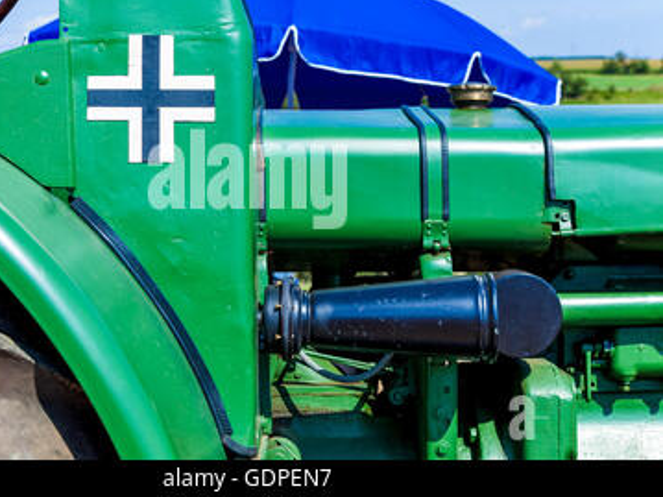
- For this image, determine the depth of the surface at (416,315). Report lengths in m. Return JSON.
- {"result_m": 2.14}
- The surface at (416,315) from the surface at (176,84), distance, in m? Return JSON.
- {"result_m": 0.56}
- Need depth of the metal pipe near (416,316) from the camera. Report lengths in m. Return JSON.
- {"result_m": 2.14}
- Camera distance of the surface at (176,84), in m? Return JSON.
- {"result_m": 1.99}
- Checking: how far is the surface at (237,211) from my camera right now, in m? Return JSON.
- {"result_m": 2.00}
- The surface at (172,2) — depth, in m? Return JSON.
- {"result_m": 2.00}
